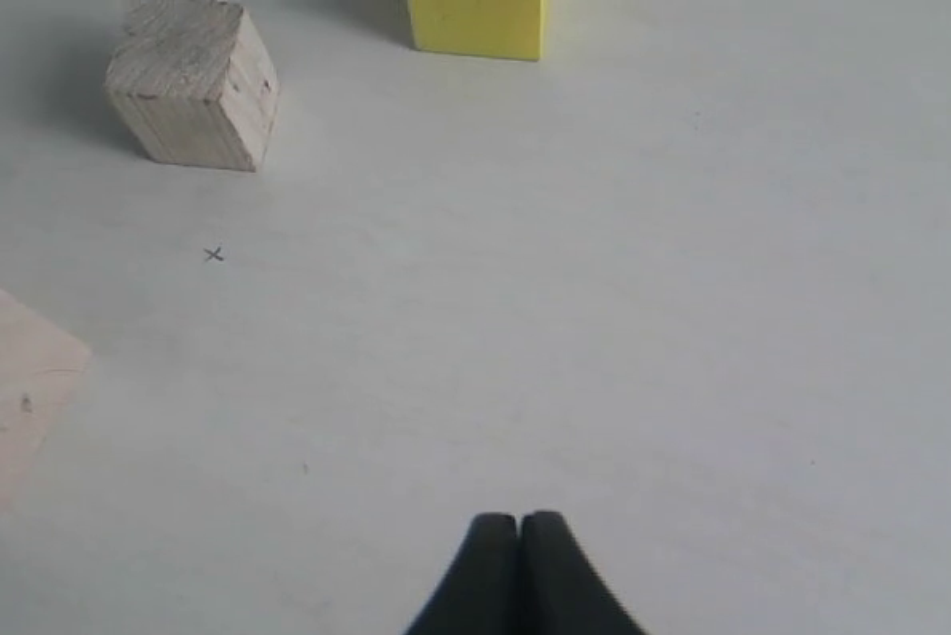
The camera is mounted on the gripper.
Given the location of the pale wooden block at pixel <43, 360>, what camera-frame translation (left/right, up/down, forward/back) would bring the bright yellow cube at pixel <470, 27> to it? Answer in cm. left by 16.2 cm, down by 15.2 cm and back by 5.5 cm
Compared to the pale wooden block at pixel <43, 360>, is the smallest pale cube at pixel <194, 87> more to the left or to the right in this photo? right
To get the pale wooden block at pixel <43, 360> to the smallest pale cube at pixel <194, 87>, which way does it have to go in the frame: down or up? up
